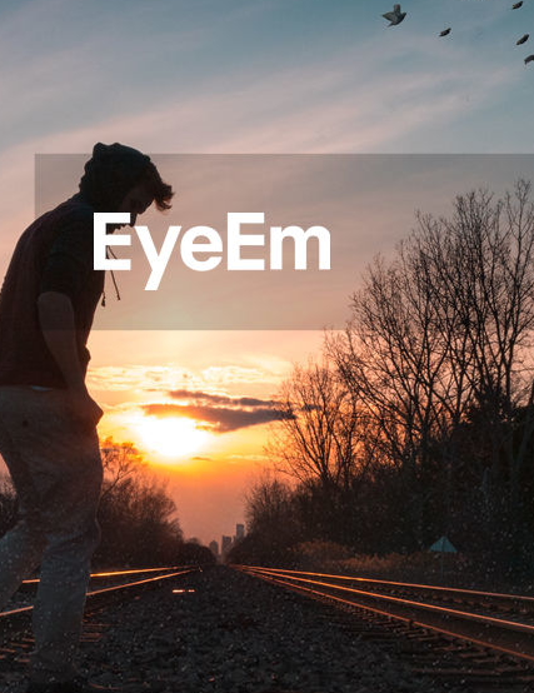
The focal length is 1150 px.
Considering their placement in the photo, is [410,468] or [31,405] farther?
[410,468]

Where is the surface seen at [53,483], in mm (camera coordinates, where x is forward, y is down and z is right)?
(4462, 522, -823)

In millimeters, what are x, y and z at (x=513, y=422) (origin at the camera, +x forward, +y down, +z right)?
(34387, 2170, 7172)

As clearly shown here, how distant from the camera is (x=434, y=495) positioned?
137 ft

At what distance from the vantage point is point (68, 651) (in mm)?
4714

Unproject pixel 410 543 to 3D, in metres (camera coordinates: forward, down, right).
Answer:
(43.02, 7.10, 5.19)

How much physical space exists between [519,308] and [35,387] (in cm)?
3177

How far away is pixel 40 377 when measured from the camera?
14.4 feet

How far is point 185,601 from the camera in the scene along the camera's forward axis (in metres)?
15.5

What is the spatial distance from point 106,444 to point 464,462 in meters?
33.0

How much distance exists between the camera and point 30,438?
14.5ft

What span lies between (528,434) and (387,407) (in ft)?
34.6

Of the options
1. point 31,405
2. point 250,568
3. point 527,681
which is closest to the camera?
point 31,405

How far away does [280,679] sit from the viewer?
5.75 meters

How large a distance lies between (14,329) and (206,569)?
41.2 meters

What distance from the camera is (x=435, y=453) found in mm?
40939

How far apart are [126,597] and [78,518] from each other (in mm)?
11670

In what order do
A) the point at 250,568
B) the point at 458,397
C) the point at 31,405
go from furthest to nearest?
the point at 250,568, the point at 458,397, the point at 31,405

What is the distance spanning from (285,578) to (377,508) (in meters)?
24.3

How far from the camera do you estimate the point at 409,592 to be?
53.1 feet

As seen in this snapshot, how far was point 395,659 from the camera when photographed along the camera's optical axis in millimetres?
7055

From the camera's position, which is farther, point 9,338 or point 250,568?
point 250,568

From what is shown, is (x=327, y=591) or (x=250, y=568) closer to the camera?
(x=327, y=591)
